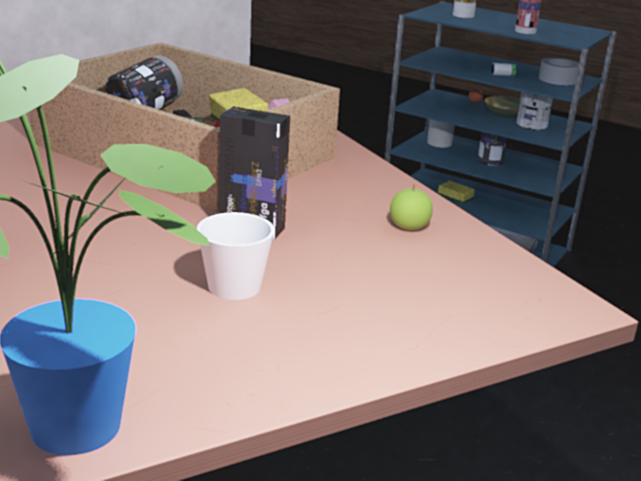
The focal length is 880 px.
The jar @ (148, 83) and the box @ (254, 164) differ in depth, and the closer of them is the box.
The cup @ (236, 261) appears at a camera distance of 1.00 m.
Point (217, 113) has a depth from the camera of 1.41 m.
